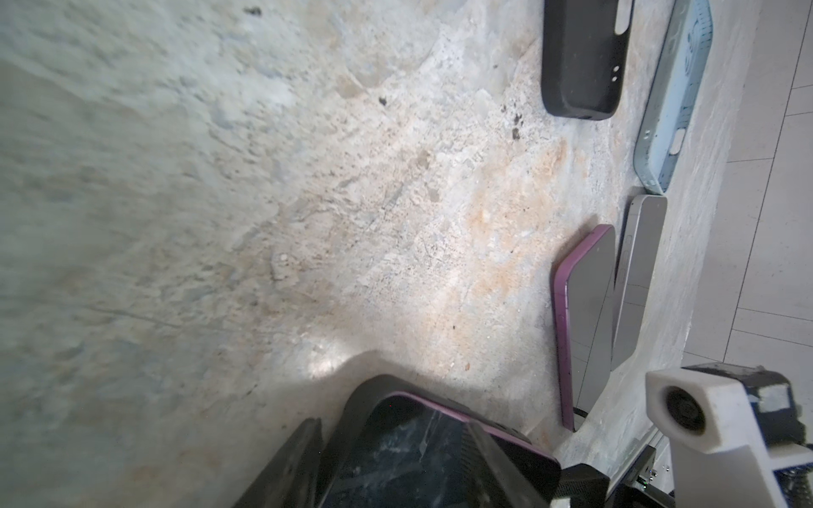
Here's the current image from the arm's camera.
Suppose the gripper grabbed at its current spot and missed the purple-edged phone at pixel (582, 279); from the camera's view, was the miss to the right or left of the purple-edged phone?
Left.
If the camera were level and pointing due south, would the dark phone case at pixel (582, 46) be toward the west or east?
West.
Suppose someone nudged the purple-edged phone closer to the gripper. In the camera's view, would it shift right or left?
Left.
